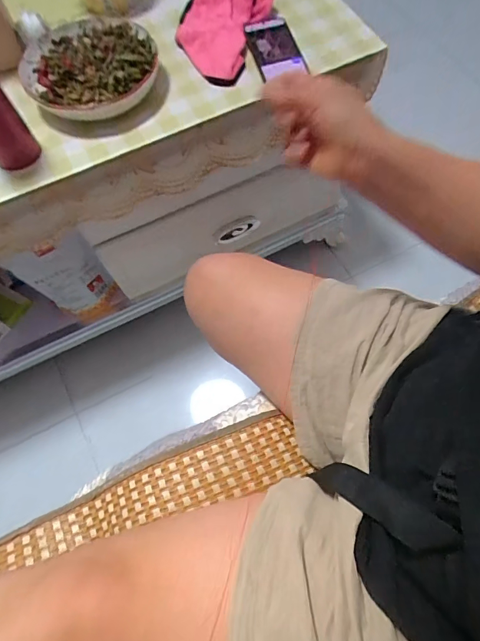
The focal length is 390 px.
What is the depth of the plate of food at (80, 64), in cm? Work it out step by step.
Edge pixels: (18, 70), (158, 70)
Physical size: about 22.5 cm
Apparent size = 158 - 18 = 140 px
Distance from the camera = focal length * physical size / apparent size = 390 * 22.5 / 140 = 62.7 cm
